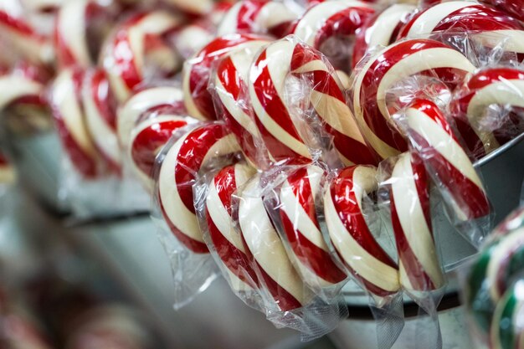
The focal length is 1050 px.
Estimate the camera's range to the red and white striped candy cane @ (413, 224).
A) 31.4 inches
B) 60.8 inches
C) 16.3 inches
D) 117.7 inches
C
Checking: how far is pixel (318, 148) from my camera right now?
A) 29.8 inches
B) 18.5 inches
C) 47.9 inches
B
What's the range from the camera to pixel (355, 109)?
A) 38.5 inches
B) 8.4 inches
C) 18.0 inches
C
